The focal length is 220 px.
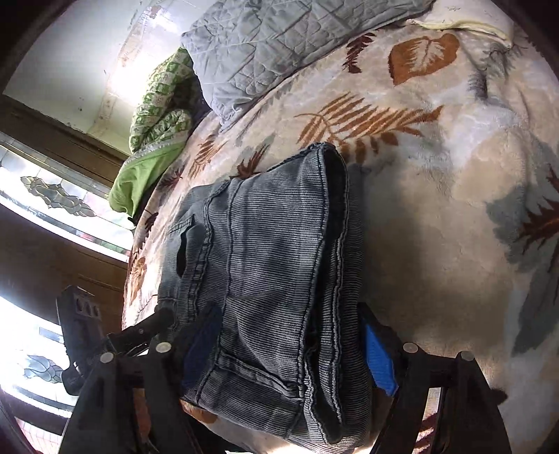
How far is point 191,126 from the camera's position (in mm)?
546

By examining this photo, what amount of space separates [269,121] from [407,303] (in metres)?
0.320

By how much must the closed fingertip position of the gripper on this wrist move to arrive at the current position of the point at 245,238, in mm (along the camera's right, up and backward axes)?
(-27, 42, -12)

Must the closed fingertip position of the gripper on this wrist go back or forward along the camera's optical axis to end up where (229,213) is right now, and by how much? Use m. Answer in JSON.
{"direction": "forward", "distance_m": 0.026}

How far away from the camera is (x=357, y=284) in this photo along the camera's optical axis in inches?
4.27

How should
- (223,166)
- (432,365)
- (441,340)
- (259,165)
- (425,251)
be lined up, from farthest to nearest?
(223,166)
(259,165)
(425,251)
(441,340)
(432,365)

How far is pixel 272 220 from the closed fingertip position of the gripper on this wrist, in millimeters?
53

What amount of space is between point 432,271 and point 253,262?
0.352 ft

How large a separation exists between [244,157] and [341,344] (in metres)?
0.295

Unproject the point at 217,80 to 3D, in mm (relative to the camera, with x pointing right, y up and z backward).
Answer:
(-137, 346, -333)

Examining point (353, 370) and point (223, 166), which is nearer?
point (353, 370)

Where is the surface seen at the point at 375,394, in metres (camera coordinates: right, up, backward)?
(0.053, -0.085, -0.093)

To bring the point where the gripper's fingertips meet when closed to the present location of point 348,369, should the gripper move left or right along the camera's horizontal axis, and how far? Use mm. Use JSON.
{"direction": "right", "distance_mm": 31}

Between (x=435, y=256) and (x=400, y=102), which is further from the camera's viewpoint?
(x=400, y=102)

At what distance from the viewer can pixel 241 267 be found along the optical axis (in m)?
0.139

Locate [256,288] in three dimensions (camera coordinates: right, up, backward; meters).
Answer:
(-0.017, -0.026, -0.128)

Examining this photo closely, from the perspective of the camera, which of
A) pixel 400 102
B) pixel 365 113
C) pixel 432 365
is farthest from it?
pixel 365 113

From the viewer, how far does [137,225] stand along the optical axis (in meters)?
0.569

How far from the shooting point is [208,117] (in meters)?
0.513

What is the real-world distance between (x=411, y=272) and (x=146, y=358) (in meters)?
0.137

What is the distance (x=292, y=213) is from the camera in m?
0.125

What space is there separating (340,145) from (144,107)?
64.1cm

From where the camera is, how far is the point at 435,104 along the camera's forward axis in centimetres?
12.3

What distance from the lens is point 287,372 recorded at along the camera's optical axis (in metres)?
0.102

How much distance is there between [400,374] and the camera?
0.061 metres

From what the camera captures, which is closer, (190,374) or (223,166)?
(190,374)

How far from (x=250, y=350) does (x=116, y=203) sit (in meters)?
0.763
